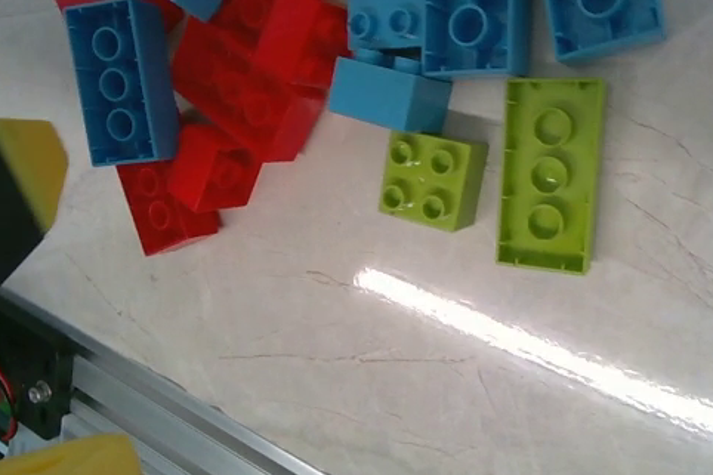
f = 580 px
> Which direction should a lid resting on the long green brick seen at (552,173) be shifted in the image to cover the small green brick seen at (434,179) instead, left or right?
left
> Starting at the middle of the photo, does the path to the long green brick seen at (552,173) head away from or towards the right border?
towards
